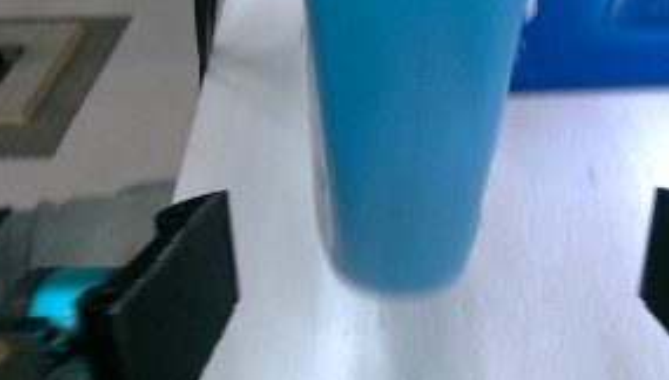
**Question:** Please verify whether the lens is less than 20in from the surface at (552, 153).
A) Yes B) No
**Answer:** A

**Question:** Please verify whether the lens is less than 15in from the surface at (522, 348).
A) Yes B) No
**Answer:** A

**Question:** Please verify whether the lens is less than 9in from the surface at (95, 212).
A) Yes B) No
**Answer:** B

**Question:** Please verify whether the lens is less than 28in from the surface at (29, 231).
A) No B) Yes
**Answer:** B

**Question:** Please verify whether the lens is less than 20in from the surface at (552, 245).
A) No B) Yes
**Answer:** B

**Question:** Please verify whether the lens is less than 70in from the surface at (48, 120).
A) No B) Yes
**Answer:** B

